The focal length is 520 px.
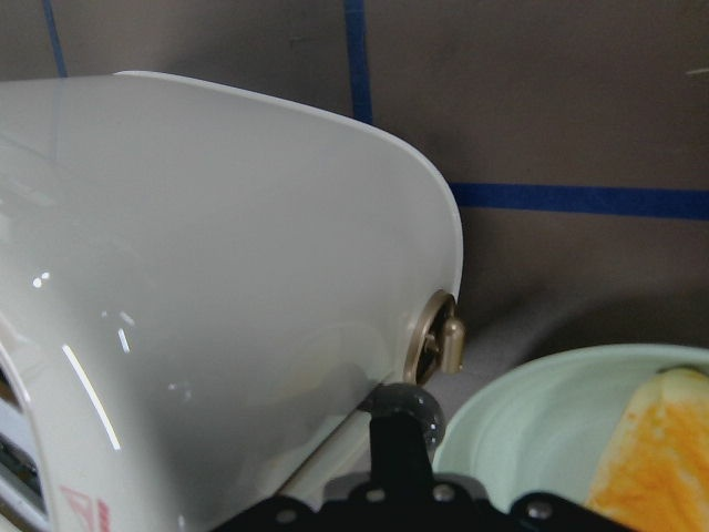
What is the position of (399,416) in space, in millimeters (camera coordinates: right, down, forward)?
(13, 46, 157)

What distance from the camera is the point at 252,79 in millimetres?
259

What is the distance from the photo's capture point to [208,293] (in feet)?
0.388

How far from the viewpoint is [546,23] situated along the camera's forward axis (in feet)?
0.586

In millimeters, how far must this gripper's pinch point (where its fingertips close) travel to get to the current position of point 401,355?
31

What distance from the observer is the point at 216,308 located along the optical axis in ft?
0.387

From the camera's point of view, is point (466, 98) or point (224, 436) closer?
point (224, 436)

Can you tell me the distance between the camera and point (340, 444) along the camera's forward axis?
0.489 ft

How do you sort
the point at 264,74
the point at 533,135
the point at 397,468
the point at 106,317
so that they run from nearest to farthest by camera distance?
the point at 106,317
the point at 397,468
the point at 533,135
the point at 264,74

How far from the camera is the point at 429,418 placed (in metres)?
0.157

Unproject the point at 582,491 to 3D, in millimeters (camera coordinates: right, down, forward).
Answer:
(99, 99, 225)

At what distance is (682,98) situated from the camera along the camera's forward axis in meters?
0.163

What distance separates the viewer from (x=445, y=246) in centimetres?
19.6

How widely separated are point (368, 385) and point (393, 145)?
0.089 metres

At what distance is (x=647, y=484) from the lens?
0.551 feet

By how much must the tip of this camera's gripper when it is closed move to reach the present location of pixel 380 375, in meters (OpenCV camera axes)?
(-0.004, -0.023, 0.005)

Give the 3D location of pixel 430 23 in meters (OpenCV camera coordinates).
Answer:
(0.029, -0.095, 0.201)

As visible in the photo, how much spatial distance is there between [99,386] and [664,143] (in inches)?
7.05

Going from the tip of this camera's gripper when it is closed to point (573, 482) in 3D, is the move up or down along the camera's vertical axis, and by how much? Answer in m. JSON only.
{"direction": "down", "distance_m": 0.038}

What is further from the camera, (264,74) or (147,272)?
(264,74)

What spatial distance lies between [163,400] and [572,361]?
147 millimetres

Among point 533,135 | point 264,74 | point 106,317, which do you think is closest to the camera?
point 106,317

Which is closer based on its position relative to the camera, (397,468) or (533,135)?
(397,468)

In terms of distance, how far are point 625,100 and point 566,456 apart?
147 mm

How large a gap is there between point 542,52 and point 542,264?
0.259 feet

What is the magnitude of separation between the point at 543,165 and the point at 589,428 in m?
0.110

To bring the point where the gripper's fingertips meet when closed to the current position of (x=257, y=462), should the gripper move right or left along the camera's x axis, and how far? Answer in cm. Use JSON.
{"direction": "left", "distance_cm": 3.6}
